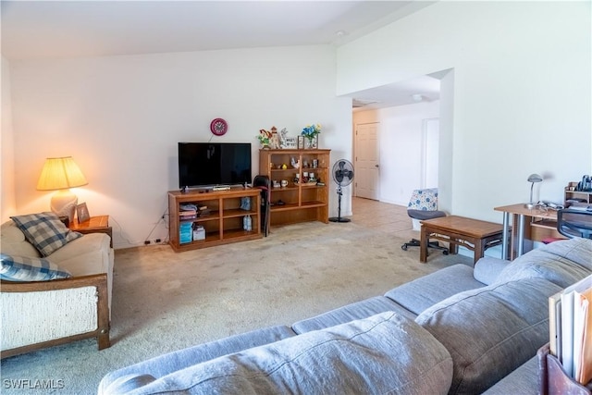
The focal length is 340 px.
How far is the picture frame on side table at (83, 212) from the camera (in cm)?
381.6
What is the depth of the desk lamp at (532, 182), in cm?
318.6
